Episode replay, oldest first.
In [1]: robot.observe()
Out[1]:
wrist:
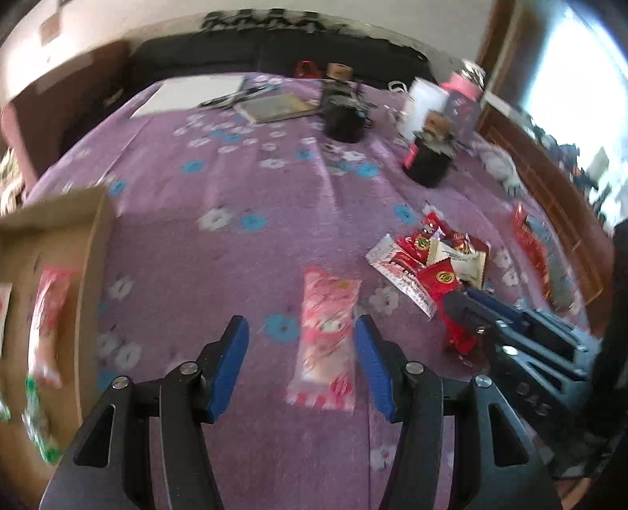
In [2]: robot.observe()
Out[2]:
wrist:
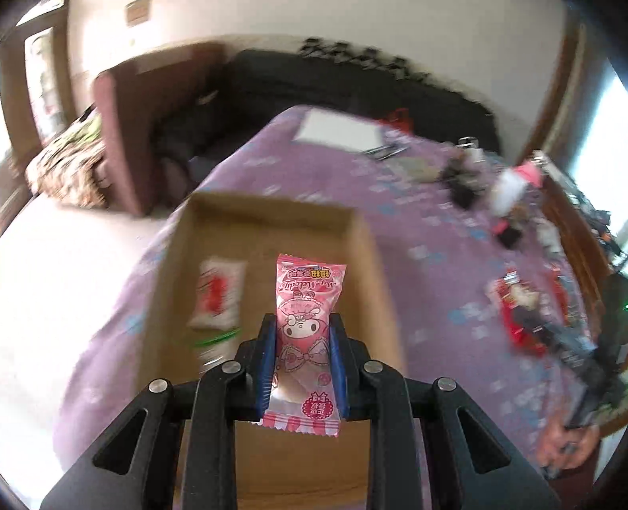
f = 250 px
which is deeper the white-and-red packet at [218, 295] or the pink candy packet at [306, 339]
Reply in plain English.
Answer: Comparing the pink candy packet at [306, 339] and the white-and-red packet at [218, 295], the more distant object is the white-and-red packet.
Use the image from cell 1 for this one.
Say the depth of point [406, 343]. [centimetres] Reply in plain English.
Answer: Seen from the camera, point [406, 343] lies at a depth of 16.2 centimetres.
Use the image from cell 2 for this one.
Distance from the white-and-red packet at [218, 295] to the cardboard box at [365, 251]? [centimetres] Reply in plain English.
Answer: The distance from the cardboard box at [365, 251] to the white-and-red packet at [218, 295] is 15.9 centimetres.
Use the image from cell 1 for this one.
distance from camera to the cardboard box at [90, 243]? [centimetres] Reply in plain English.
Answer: Relative to the camera, the cardboard box at [90, 243] sits at a depth of 11.6 centimetres.
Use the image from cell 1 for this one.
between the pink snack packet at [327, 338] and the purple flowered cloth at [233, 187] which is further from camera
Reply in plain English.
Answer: Of the pink snack packet at [327, 338] and the purple flowered cloth at [233, 187], the one sitting further away is the purple flowered cloth.
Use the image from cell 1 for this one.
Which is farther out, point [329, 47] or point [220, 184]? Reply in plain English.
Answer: When point [329, 47] and point [220, 184] are compared by camera distance, the farther is point [329, 47].
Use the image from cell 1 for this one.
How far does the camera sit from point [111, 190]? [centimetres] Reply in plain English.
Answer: Along the camera's viewing axis, point [111, 190] is 18.8 centimetres out.
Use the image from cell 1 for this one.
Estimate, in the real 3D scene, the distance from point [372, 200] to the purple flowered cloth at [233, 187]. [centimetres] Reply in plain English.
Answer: The vector from point [372, 200] to the purple flowered cloth at [233, 187] has a length of 13.6 centimetres.
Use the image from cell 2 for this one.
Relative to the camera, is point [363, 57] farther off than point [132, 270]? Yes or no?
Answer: Yes.
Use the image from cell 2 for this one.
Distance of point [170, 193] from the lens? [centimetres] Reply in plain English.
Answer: Point [170, 193] is at a depth of 123.3 centimetres.
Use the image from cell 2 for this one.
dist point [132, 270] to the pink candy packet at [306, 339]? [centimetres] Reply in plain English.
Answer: Taking depth into account, point [132, 270] and the pink candy packet at [306, 339] are 22.7 centimetres apart.
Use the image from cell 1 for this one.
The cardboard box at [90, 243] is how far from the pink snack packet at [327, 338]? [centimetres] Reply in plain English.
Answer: The real-world distance between the pink snack packet at [327, 338] and the cardboard box at [90, 243] is approximately 17.9 centimetres.
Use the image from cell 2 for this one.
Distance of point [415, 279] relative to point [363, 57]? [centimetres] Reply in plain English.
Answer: Going straight from point [363, 57] to point [415, 279] covers 148.8 centimetres.
